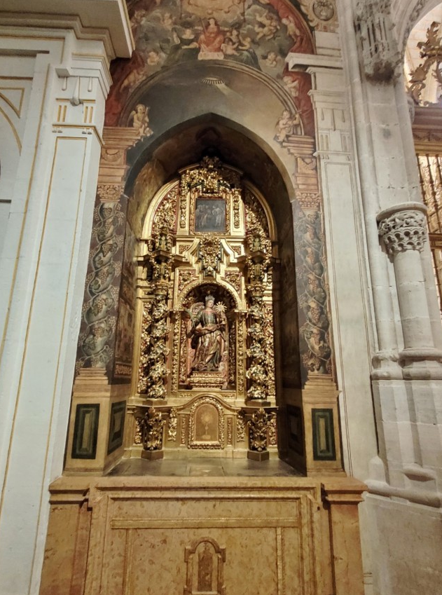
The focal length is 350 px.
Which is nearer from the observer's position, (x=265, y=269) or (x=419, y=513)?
(x=419, y=513)

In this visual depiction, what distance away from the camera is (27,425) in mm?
3397

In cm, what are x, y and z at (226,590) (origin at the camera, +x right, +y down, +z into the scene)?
(5, 287, 348)

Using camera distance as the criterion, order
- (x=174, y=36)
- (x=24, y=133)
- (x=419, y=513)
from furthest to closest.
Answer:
(x=174, y=36) > (x=24, y=133) > (x=419, y=513)

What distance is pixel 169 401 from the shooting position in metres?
5.14

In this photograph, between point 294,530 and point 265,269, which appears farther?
point 265,269

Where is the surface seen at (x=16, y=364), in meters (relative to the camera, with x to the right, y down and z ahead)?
(-2.04, 0.67, 3.47)

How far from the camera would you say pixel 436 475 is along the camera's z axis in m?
3.36

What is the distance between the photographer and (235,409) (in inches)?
202

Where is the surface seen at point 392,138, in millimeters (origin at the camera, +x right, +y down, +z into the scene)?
(2222, -2065, 4461)

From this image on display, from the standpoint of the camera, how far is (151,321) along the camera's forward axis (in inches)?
205

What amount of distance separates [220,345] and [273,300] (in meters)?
1.09

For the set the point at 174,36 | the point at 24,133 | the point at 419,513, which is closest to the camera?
the point at 419,513

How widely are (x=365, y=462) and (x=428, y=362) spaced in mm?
1260

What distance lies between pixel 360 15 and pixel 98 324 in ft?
17.7

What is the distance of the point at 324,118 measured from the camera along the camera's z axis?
15.4 feet

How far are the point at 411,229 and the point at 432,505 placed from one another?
279 cm

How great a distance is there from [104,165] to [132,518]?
13.4 feet

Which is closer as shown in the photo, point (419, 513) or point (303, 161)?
point (419, 513)

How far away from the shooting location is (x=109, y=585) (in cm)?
340

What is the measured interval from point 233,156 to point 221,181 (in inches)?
17.6

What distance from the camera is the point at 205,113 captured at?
15.9ft

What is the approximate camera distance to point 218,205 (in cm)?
587
